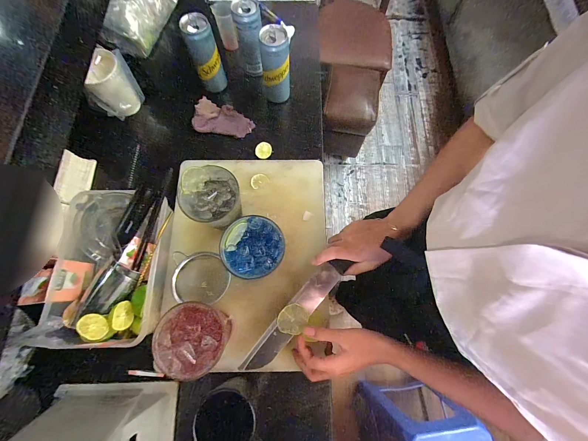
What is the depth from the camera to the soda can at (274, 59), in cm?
52.2
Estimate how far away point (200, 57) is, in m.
0.510
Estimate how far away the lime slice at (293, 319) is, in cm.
40.1
